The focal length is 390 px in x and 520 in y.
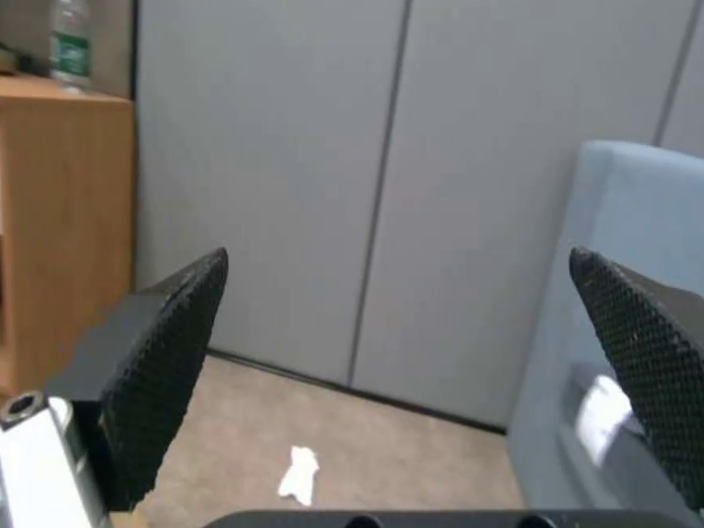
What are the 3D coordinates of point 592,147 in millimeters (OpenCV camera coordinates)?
(492, -178, 768)

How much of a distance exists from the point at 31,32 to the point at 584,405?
1283 mm

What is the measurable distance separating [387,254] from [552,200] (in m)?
0.39

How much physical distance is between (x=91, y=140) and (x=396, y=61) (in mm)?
628

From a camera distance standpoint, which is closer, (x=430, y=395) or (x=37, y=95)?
(x=37, y=95)

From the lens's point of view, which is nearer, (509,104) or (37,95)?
(37,95)

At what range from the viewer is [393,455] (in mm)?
889

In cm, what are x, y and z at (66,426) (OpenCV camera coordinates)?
(-4.9, 2.1, 6.8)

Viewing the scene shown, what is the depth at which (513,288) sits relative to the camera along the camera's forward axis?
91.5cm

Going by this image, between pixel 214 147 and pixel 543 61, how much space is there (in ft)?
2.46

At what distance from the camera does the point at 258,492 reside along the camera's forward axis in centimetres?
73.8

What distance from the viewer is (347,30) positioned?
830 mm

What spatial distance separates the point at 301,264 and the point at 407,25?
0.47m

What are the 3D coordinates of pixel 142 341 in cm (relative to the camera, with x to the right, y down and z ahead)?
(-4.3, 1.2, 8.1)

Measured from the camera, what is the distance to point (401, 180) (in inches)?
35.03

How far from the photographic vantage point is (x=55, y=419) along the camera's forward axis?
0.07 metres

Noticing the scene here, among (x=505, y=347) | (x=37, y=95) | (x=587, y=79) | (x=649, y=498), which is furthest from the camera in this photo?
(x=505, y=347)

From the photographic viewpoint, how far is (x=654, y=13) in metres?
0.75

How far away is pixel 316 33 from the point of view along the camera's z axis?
0.84m

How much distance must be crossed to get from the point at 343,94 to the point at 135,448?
0.84 metres

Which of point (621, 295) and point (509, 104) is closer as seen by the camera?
point (621, 295)

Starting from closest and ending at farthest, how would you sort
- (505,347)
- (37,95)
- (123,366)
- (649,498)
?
1. (123,366)
2. (649,498)
3. (37,95)
4. (505,347)

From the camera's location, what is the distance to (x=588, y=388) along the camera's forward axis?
611 mm
